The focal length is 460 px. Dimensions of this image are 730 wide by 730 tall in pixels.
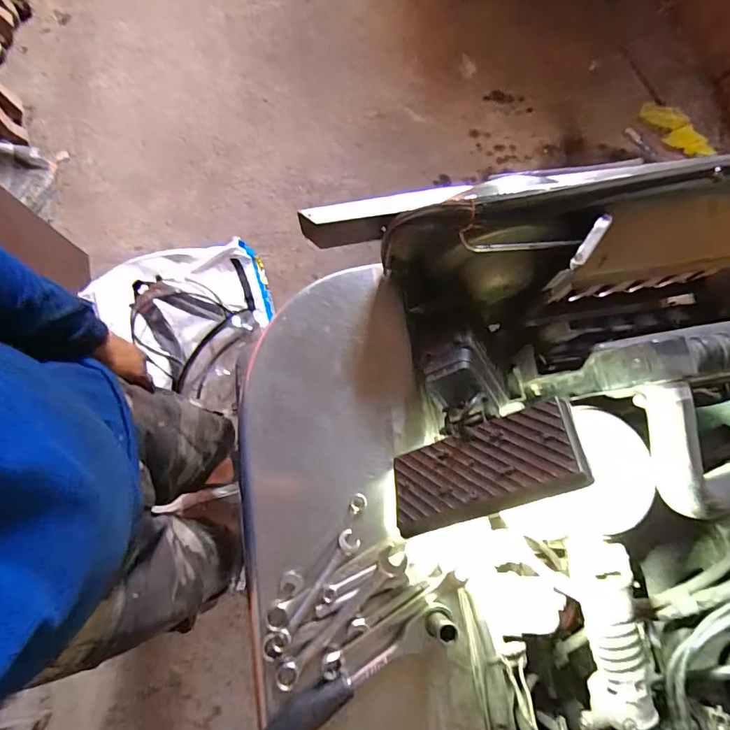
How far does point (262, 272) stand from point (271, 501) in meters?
1.057

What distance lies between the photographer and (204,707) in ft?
3.903

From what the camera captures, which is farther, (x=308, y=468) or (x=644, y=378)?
(x=308, y=468)

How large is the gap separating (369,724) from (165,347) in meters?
0.986

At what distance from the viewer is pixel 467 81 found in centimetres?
171.6

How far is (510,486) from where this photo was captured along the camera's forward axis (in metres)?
0.466

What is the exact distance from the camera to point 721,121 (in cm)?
173.0

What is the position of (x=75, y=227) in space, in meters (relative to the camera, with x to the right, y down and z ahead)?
(-0.994, -0.471, 1.588)

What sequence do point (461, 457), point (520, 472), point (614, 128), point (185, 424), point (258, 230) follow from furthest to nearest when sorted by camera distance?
1. point (614, 128)
2. point (258, 230)
3. point (185, 424)
4. point (461, 457)
5. point (520, 472)

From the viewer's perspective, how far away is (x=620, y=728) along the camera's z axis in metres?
0.480

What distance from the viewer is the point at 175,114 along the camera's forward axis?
1.710m

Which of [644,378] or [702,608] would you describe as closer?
[644,378]

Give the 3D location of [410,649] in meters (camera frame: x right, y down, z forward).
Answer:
(0.053, 0.329, 0.534)

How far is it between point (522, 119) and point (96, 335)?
1668mm

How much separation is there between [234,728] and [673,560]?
1.114 meters

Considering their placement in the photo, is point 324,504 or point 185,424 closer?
point 324,504

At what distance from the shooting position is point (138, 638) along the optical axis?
63.1cm

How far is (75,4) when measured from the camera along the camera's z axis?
1822 millimetres

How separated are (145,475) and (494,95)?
183.3 centimetres

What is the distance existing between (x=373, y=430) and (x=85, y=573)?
361 mm

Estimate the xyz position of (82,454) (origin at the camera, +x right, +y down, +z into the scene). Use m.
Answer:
(-0.218, 0.069, 0.357)

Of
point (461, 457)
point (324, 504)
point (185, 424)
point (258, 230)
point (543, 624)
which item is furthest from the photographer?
point (258, 230)

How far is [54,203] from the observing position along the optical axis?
1574 millimetres
